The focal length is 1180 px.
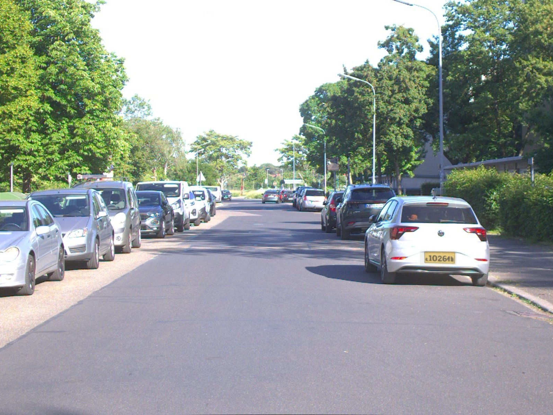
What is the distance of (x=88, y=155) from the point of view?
159 feet

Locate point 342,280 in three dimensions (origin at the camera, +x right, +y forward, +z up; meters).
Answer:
(1.10, 19.76, -1.21)

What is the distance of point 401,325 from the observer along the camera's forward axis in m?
13.6

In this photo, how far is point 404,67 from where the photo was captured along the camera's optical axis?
78.6 m

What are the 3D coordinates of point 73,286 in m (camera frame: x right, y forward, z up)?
(-3.25, 18.94, -1.26)

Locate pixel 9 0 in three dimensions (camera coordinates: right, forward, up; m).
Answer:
(-9.49, 42.06, 7.32)

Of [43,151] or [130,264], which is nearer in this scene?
[130,264]

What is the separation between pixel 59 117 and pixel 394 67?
35.0 m

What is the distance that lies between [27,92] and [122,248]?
16615mm

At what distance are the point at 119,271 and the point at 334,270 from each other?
13.1 ft

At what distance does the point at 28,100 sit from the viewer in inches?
1636

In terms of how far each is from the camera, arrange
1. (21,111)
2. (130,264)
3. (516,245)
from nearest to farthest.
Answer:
(130,264)
(516,245)
(21,111)

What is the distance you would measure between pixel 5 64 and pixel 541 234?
1908 cm

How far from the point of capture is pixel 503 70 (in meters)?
79.4

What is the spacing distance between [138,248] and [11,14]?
1652 cm

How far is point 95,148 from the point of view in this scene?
159 feet

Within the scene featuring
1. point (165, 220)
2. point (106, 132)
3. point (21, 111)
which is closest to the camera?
point (165, 220)

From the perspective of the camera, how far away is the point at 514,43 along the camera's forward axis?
77.1 m

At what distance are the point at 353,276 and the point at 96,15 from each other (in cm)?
2990

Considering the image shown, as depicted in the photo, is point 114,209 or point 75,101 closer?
point 114,209

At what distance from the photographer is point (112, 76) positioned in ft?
163

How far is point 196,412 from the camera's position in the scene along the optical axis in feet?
26.9

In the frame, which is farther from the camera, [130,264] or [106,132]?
[106,132]
